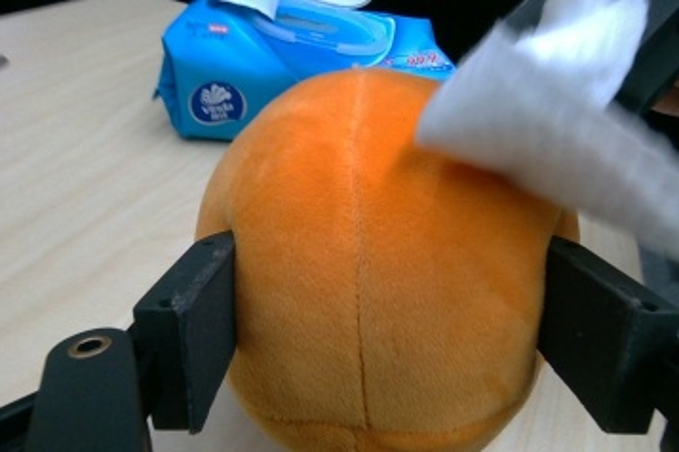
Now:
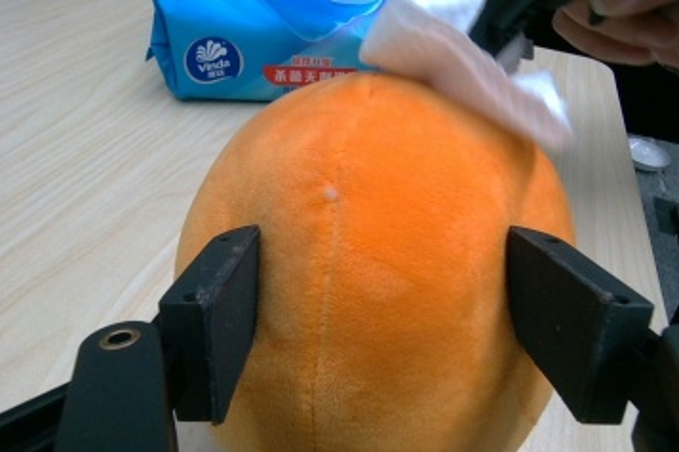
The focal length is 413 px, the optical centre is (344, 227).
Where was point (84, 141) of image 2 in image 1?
[85, 175]
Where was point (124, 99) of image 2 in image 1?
[130, 134]
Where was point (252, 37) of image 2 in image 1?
[256, 83]
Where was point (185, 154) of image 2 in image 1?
[182, 194]
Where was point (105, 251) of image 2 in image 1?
[89, 293]
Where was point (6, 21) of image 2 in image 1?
[30, 51]
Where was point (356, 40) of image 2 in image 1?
hidden
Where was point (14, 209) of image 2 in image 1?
[6, 243]
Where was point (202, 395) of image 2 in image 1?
on the gripper
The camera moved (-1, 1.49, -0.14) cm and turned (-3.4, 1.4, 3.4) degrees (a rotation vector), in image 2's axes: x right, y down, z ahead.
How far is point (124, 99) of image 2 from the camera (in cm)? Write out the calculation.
Match in image 1: (130, 134)
Lens distortion: small
With the camera's turn undone = (130, 134) rotated by (3.4, -1.4, -3.4) degrees = (108, 120)
Parallax in y = 120 − 99 = 21 px
Pixels from centre = 120 − 227 = -107 px
Depth = (focal length × move down − pixels from centre × move ahead) / parallax = (413 × 1.49 − (-107) × (-0.14)) / 21 = (615.37 − 14.98) / 21 = 600.39 / 21 = 28.6 cm
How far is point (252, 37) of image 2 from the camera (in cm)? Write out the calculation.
Match in image 1: (256, 83)
Lens distortion: small
With the camera's turn undone = (256, 83) rotated by (3.4, -1.4, -3.4) degrees = (234, 60)
Parallax in y = 60 − 37 = 23 px
Pixels from centre = 60 − 227 = -167 px
Depth = (focal length × move down − pixels from centre × move ahead) / parallax = (413 × 1.49 − (-167) × (-0.14)) / 23 = (615.37 − 23.38) / 23 = 591.99 / 23 = 25.7 cm
